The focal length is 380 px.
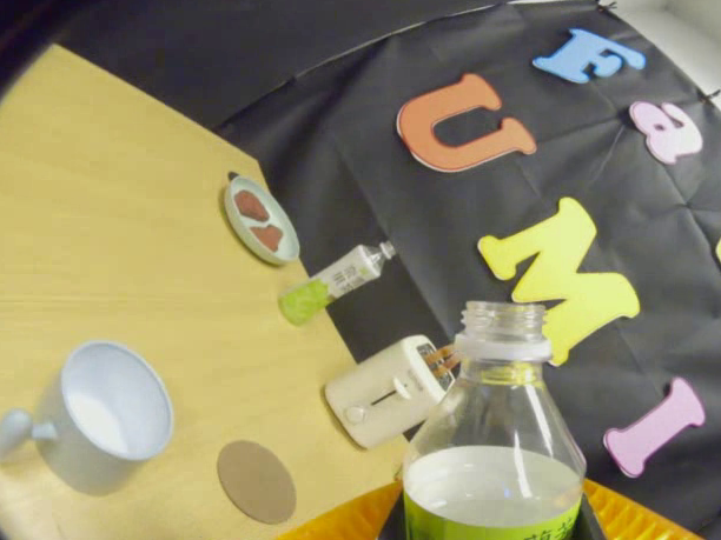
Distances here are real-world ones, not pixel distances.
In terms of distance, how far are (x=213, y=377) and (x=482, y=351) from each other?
1.275ft

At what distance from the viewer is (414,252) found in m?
0.825

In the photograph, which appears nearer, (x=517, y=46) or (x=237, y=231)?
(x=237, y=231)

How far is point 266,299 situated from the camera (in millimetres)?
633

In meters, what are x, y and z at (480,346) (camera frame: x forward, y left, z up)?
(0.106, -0.035, -0.026)

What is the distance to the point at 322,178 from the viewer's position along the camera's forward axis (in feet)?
2.939

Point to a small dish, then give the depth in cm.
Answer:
[262,219], 69.2 cm

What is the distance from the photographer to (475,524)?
7.9cm

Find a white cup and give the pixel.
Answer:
[97,417]

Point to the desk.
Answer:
[84,250]

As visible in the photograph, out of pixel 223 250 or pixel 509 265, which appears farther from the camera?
pixel 509 265

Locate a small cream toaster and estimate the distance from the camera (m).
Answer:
(387,390), 0.498 m

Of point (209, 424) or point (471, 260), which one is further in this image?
point (471, 260)

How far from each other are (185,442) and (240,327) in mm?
243

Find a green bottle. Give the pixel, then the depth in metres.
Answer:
(336,282), 0.598 metres

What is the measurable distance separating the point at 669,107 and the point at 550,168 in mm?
514

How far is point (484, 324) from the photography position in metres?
0.109

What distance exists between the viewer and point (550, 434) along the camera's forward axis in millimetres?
92

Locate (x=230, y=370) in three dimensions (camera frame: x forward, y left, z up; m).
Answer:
(0.447, 0.173, -0.131)

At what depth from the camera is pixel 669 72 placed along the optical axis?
767mm

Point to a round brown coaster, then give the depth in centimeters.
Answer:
[257,482], 33.3 centimeters

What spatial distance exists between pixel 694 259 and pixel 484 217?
55.5cm

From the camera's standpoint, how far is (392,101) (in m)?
0.903
